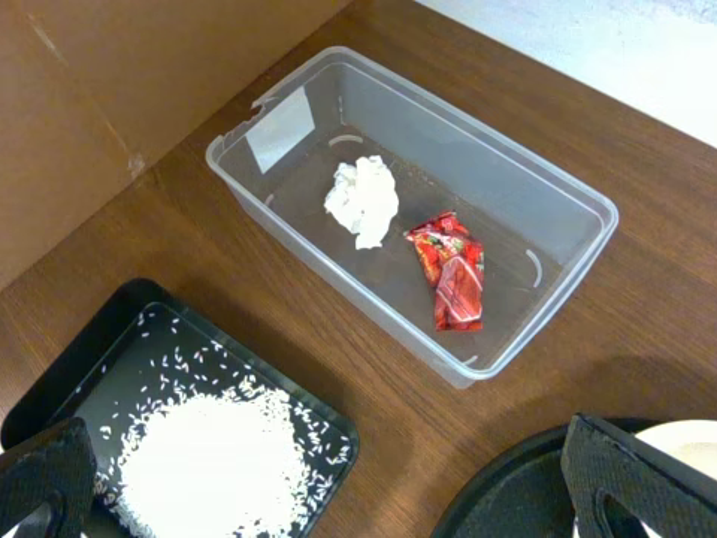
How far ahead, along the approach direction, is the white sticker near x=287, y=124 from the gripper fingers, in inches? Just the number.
17.5
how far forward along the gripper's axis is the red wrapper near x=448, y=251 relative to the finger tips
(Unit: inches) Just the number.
13.4
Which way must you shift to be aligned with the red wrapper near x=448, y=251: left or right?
right
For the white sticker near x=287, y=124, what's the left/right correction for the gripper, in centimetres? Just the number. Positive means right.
-5.0
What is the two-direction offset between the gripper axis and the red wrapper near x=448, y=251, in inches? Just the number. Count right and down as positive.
(4.1, 4.3)
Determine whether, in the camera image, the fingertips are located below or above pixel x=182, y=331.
below
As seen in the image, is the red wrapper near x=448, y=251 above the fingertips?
yes
